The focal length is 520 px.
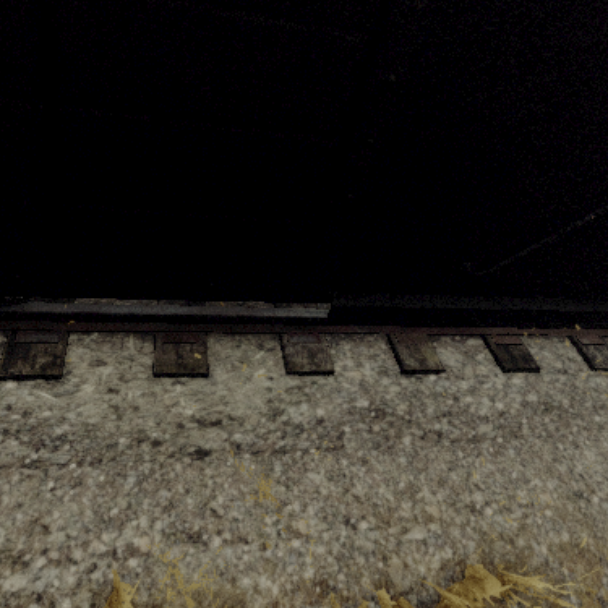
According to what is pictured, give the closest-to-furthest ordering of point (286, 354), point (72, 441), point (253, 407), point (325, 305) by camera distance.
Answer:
point (72, 441) < point (253, 407) < point (286, 354) < point (325, 305)

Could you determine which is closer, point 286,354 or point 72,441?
point 72,441

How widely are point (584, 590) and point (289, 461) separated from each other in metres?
2.26

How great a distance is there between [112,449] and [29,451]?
51cm

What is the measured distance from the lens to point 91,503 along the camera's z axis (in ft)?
11.4

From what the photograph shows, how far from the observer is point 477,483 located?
4.27 meters

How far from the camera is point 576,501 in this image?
172 inches

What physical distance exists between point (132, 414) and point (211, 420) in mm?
559

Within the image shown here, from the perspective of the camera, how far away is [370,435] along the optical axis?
427 cm

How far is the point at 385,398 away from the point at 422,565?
117 cm

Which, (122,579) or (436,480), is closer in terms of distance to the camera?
(122,579)

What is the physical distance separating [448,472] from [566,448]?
123 cm

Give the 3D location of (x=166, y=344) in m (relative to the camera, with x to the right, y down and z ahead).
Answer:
(-1.09, 0.28, 4.17)

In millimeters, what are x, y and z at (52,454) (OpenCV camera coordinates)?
(-1643, 944, 3574)

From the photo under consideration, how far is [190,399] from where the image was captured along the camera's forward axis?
3.97 m

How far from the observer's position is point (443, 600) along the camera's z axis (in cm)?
372

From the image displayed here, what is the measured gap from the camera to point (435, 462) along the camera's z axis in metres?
4.31

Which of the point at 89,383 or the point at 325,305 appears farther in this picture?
the point at 325,305

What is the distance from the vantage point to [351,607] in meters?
3.56

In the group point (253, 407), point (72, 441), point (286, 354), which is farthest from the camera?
point (286, 354)

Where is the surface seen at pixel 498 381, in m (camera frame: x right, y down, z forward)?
(1.75, 0.65, 4.87)

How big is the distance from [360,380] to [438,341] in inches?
40.0

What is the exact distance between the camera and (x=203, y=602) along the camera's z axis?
3325 mm
